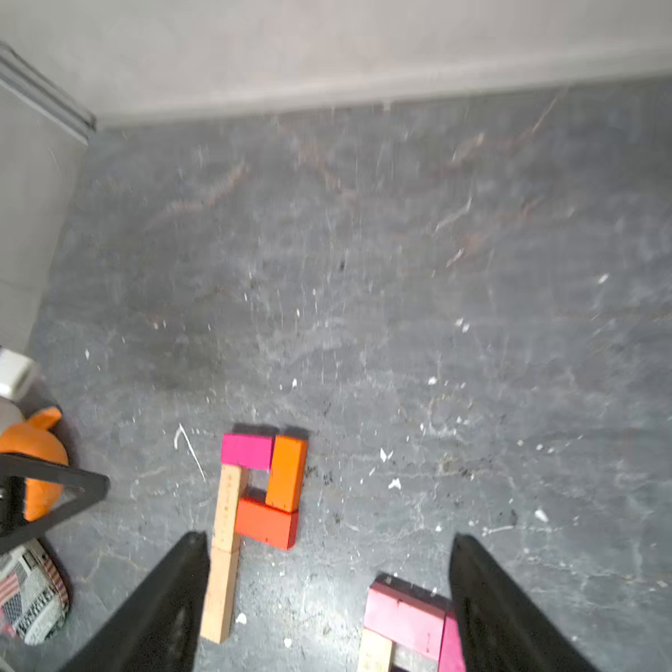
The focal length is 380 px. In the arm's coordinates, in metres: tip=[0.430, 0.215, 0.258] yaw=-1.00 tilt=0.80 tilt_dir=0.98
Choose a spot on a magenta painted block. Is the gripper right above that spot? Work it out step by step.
Magenta painted block: pixel (247, 451)
Going straight down, the gripper lands at: (447, 474)
Offset right in the picture ≈ -0.191 m
Offset up in the picture ≈ 0.015 m
Picture right, in the arm's axes = (cos(yaw), sin(yaw)) = (cos(-1.00), sin(-1.00)) = (0.540, -0.841)
Picture up, in the arm's axes = (-sin(yaw), cos(yaw)) = (0.841, 0.540)
Move = offset right · picture right + offset up · picture up = -0.191 · (0.540, -0.841) + 0.015 · (0.841, 0.540) = (-0.091, 0.169) m
Goal = tip + move = (0.430, 0.215) + (-0.091, 0.169) = (0.339, 0.384) m
Length of the move = √((-0.091)² + 0.169²) = 0.192 m
Lined up (within 0.02 m)? 0.192 ≥ 0.02, so no
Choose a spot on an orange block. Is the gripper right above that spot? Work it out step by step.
Orange block: pixel (288, 456)
Going straight down, the gripper lands at: (447, 474)
Offset right in the picture ≈ -0.145 m
Offset up in the picture ≈ 0.011 m
Picture right, in the arm's axes = (cos(yaw), sin(yaw)) = (cos(-1.00), sin(-1.00)) = (0.540, -0.841)
Picture up, in the arm's axes = (-sin(yaw), cos(yaw)) = (0.841, 0.540)
Move = offset right · picture right + offset up · picture up = -0.145 · (0.540, -0.841) + 0.011 · (0.841, 0.540) = (-0.069, 0.128) m
Goal = tip + move = (0.430, 0.215) + (-0.069, 0.128) = (0.361, 0.343) m
Length of the move = √((-0.069)² + 0.128²) = 0.145 m
Lined up (within 0.02 m)? 0.145 ≥ 0.02, so no
